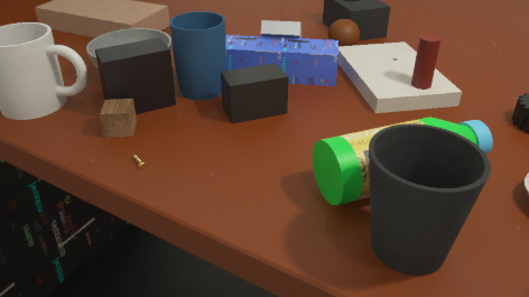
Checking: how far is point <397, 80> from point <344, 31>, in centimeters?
11cm
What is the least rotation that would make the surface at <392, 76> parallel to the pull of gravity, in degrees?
90 degrees
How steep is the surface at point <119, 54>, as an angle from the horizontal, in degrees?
2 degrees
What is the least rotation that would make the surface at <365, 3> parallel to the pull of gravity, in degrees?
90 degrees
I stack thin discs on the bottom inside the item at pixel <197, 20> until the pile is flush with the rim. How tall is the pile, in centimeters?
8cm
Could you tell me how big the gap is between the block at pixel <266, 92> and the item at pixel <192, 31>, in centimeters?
2cm
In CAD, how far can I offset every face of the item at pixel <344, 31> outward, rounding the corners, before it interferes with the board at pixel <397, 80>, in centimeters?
1cm
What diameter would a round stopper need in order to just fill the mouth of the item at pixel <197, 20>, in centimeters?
5cm
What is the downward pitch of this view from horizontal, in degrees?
35 degrees
